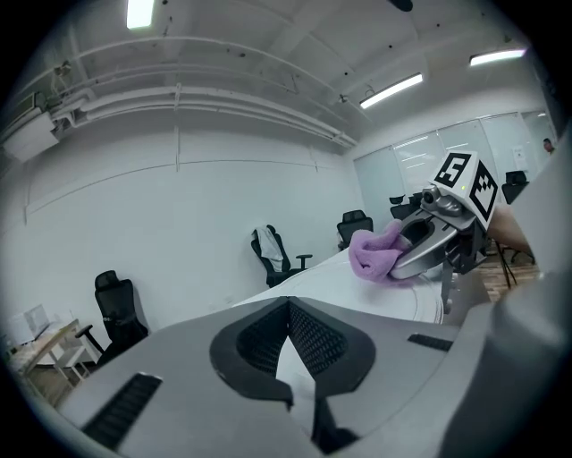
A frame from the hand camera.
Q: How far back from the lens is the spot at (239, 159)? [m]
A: 1.757 m
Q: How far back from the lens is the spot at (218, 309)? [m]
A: 1.482 m
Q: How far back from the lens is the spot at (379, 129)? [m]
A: 2.384 m
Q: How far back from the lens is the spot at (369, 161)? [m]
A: 2.835 m
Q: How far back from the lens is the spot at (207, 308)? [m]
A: 1.412 m
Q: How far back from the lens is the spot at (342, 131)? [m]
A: 2.366 m
